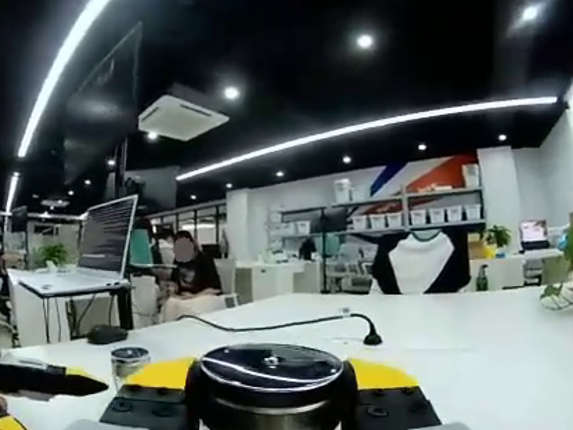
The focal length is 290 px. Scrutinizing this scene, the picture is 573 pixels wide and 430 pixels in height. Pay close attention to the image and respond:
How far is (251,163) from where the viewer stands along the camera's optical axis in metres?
5.421

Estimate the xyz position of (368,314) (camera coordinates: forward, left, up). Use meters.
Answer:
(0.775, -0.237, -0.280)

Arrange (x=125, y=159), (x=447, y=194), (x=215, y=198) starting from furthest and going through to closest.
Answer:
(x=215, y=198), (x=447, y=194), (x=125, y=159)

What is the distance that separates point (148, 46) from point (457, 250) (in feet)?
9.509

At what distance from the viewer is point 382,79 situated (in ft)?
10.253

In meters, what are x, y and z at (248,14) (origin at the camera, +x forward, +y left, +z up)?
(2.071, 0.299, 1.734)

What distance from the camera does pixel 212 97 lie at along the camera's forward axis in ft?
10.902

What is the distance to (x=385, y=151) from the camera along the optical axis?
5.332m

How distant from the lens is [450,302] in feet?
2.605

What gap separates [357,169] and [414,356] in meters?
5.471

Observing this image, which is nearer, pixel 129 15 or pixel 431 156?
pixel 129 15

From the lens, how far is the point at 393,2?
6.210ft

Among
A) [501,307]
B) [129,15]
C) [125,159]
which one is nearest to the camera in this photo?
[501,307]

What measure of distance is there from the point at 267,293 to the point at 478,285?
2385mm

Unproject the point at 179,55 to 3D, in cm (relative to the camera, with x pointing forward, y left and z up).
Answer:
(247.7, 104.3, 161.2)

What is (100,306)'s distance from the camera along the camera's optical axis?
5.763 ft

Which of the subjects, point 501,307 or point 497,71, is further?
point 497,71

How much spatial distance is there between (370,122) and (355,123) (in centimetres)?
22.9

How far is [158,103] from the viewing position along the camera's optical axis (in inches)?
105.95

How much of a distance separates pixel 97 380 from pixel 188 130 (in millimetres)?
3659

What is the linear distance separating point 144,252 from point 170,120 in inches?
77.12

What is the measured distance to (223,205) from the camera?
588.5 centimetres

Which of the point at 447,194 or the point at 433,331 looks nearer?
the point at 433,331
